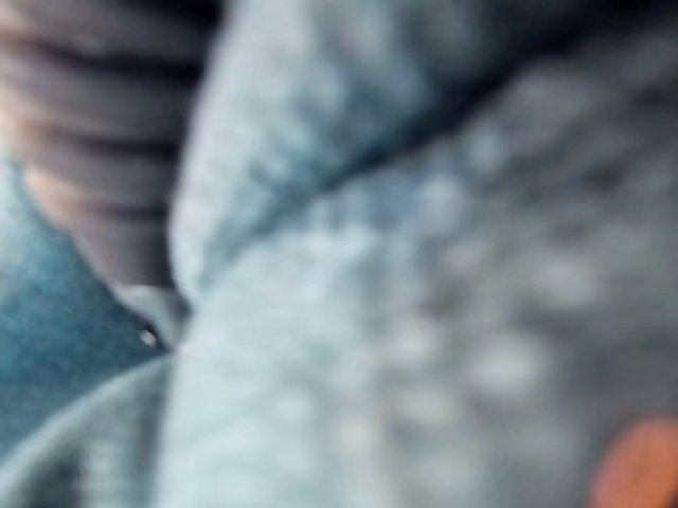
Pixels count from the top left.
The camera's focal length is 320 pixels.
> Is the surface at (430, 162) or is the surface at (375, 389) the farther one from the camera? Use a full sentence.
Seen from the camera, of the surface at (430, 162) and the surface at (375, 389) the further one is the surface at (430, 162).
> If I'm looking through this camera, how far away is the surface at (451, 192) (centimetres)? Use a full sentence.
The estimated depth of the surface at (451, 192) from the camera is 7.8 cm.
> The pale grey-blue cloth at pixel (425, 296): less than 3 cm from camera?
No
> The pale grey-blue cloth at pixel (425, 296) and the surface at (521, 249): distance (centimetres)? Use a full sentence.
A string stretched from the pale grey-blue cloth at pixel (425, 296) to the surface at (521, 249) would measure 2.2 cm.
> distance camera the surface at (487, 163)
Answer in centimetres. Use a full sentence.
From where the picture was taken, the surface at (487, 163) is about 7.9 cm away.
